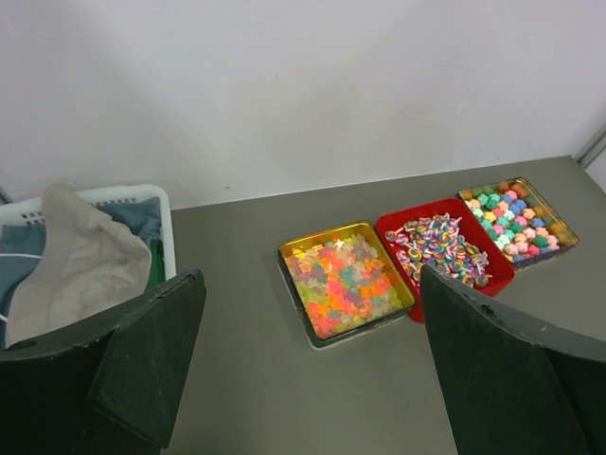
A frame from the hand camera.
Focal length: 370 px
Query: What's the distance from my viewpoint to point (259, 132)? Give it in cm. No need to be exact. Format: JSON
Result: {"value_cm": 60}
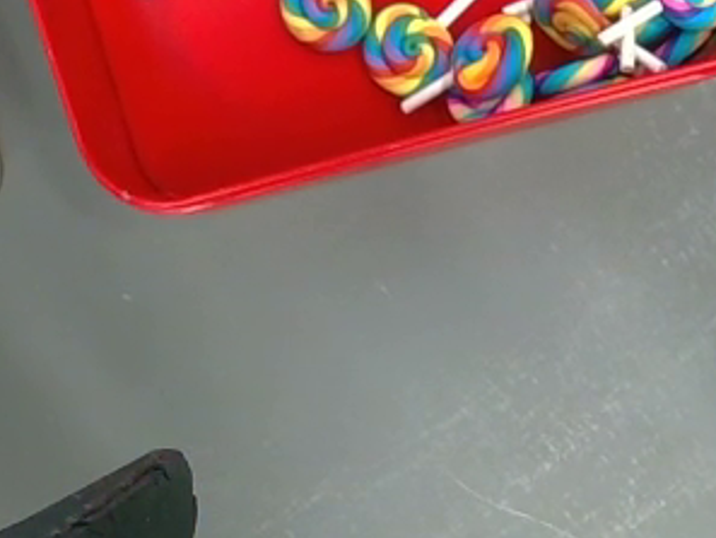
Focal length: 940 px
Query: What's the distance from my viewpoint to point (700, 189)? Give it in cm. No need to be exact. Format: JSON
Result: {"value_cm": 28}
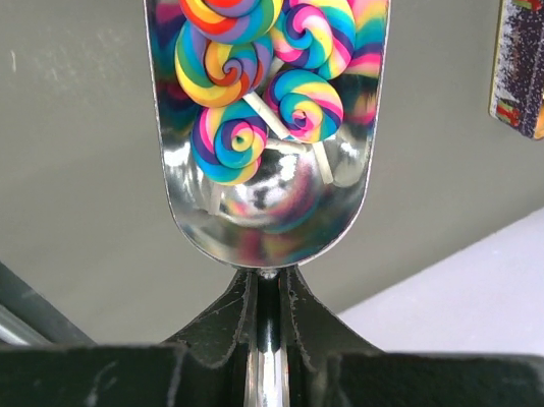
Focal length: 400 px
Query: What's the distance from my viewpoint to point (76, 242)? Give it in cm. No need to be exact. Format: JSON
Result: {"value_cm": 31}
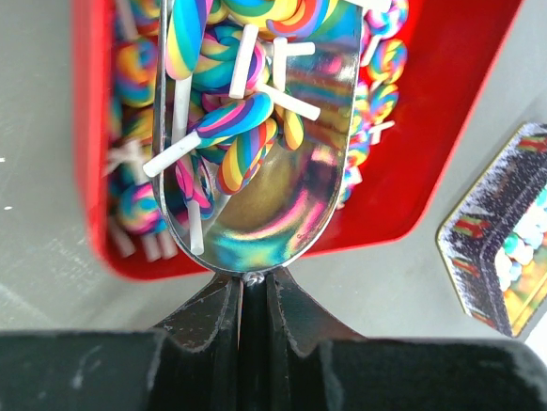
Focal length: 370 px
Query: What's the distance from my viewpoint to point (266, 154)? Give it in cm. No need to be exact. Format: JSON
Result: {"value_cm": 13}
